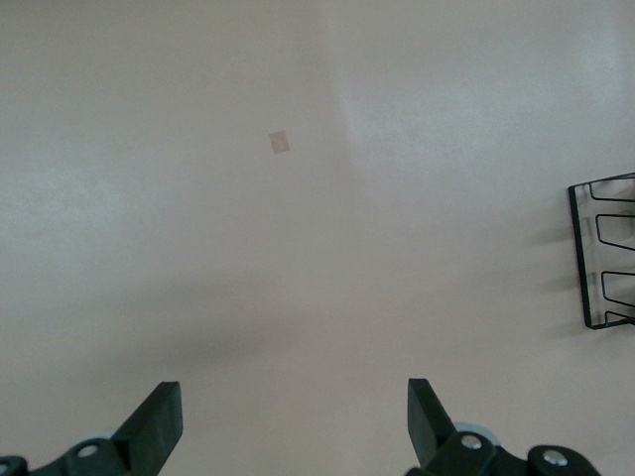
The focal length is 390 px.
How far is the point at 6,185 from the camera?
55.9cm

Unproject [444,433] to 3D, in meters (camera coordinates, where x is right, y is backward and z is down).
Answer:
(0.037, -0.113, 0.057)

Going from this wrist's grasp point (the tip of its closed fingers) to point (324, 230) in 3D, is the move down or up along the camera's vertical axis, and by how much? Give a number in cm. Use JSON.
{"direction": "up", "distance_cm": 8.0}

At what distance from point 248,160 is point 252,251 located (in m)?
0.134

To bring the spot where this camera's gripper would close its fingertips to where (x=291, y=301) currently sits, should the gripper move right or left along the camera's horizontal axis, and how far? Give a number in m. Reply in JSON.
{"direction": "left", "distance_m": 0.034}

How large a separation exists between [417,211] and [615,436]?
0.491 m

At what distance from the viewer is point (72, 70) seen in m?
0.542

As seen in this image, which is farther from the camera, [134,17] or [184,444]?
[184,444]

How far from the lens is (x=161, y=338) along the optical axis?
58.9cm

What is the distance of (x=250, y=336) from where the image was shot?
59.0 centimetres

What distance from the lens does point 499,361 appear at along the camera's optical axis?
1.969 ft

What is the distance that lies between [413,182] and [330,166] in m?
0.124

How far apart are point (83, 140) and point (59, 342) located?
0.310 metres

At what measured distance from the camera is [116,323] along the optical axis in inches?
23.03

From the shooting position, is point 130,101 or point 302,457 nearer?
point 130,101

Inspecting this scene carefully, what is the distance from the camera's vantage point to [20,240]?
0.568m

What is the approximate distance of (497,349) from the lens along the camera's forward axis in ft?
1.961

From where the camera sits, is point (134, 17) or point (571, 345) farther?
point (571, 345)

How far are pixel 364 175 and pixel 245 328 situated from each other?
294 millimetres

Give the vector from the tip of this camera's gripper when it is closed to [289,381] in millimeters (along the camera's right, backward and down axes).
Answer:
(-39, -434, 155)

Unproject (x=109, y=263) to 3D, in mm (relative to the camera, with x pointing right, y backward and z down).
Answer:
(-317, -575, 32)

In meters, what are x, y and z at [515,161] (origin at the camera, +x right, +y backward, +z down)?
(0.289, -0.567, -0.120)

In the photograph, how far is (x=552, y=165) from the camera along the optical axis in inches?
22.35

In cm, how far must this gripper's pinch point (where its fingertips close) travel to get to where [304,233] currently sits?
41.7

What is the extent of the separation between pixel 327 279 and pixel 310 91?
275 mm
